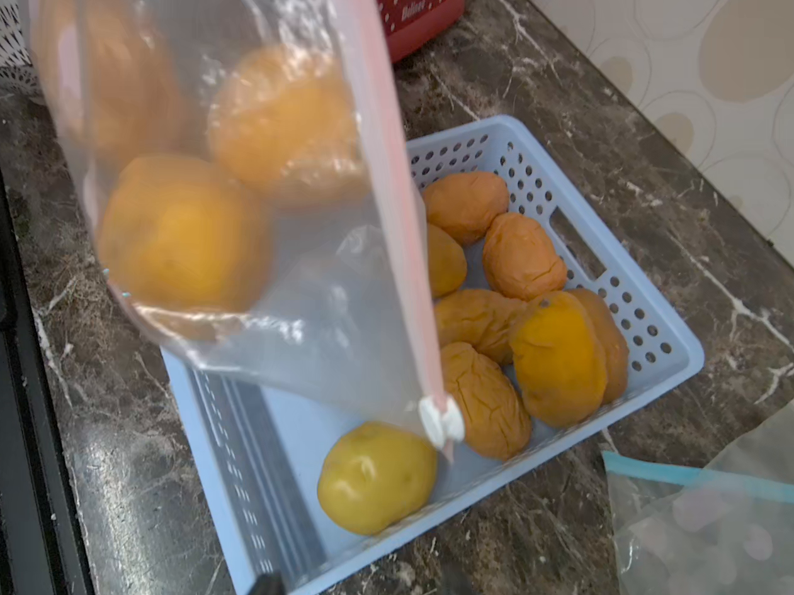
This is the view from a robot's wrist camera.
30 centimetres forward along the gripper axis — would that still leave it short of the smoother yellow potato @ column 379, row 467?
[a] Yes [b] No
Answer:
b
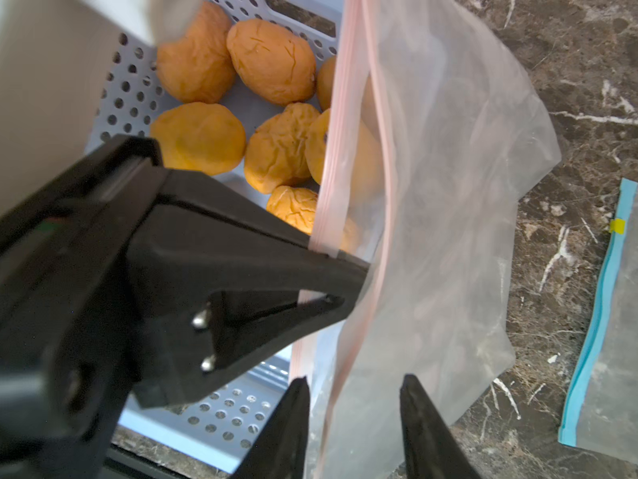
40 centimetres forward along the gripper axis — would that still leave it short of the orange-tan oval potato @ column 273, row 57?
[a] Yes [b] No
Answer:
b
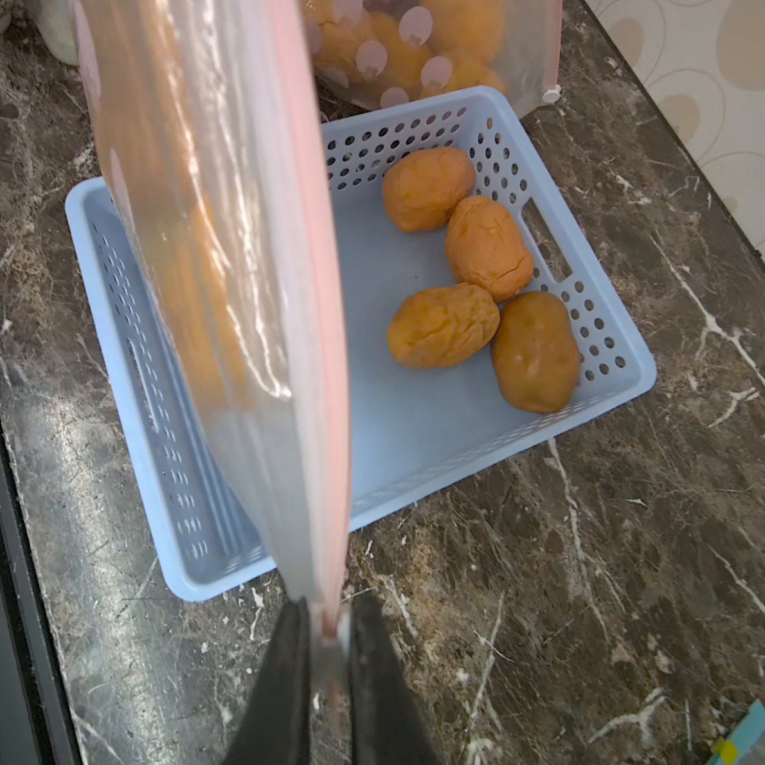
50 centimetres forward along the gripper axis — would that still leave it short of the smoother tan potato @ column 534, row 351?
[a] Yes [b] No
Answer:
b
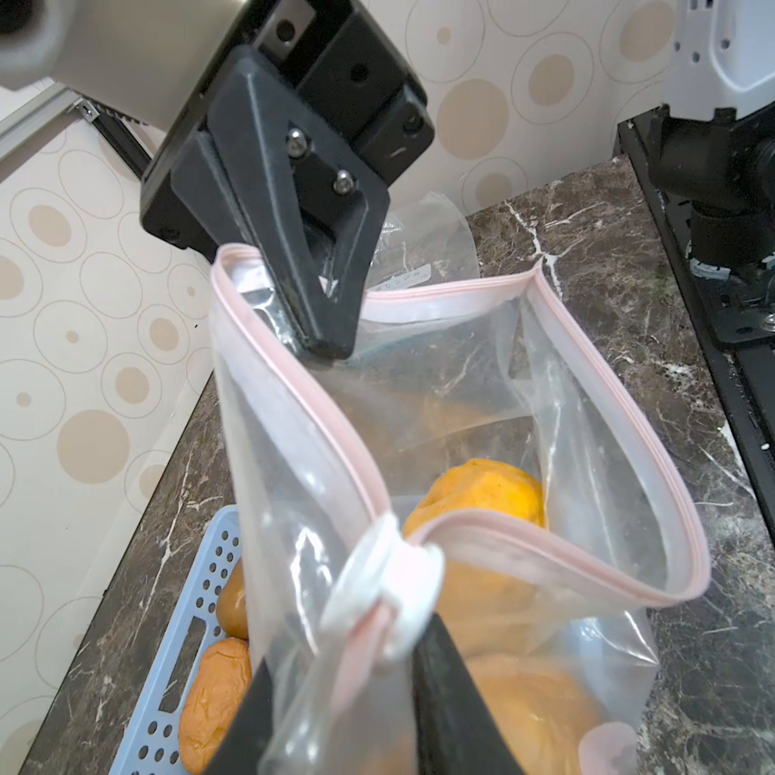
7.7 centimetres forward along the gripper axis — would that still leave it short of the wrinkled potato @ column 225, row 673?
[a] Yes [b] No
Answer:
a
